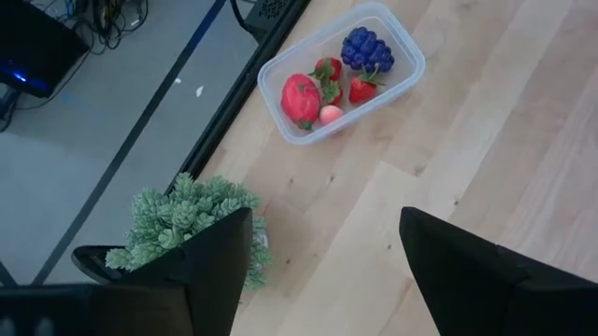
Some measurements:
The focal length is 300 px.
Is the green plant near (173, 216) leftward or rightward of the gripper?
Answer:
Left.
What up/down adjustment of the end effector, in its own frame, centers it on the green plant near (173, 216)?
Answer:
Down 0.071 m.
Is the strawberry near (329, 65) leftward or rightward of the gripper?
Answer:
Right.
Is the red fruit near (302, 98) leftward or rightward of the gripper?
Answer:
Left.
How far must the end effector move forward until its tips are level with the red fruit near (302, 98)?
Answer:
Roughly 0.262 m.
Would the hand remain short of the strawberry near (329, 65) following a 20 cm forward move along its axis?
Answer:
Yes.
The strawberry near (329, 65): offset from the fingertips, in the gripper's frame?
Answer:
Right 0.023 m; up 0.050 m; forward 0.293 m.
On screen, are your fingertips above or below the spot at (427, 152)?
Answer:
Below.
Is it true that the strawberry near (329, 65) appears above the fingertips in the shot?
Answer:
Yes.
